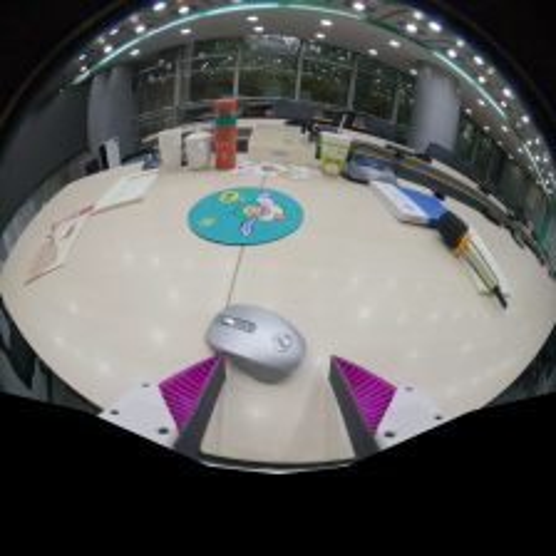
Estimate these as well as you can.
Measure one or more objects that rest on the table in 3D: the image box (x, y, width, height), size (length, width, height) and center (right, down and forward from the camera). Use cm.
1. silver computer mouse: [206, 305, 99, 77], [8.7, 5.5, 3.4], [-2.1, 6.3, 19.8] cm

